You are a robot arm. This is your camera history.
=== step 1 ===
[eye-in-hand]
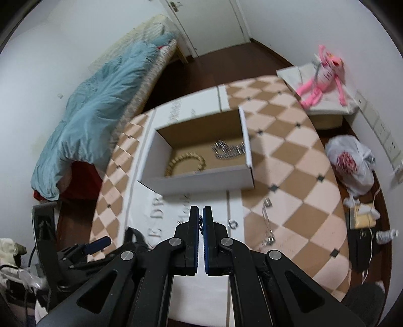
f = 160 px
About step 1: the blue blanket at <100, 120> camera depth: 48.6 centimetres
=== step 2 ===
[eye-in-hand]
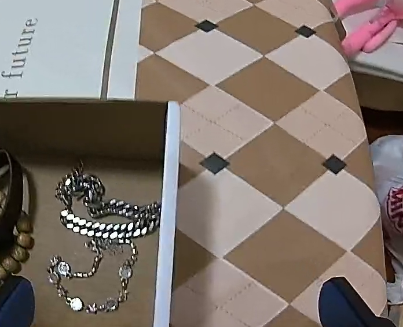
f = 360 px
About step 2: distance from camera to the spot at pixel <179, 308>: 19.4 centimetres
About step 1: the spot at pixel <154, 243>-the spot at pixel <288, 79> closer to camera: The spot at pixel <154, 243>
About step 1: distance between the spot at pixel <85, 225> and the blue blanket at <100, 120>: 108.7 centimetres
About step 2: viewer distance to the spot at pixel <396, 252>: 60.3 centimetres
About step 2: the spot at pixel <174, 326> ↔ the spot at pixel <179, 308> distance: 1.1 centimetres
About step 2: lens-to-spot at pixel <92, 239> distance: 20.3 centimetres
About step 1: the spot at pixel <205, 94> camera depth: 42.8 centimetres
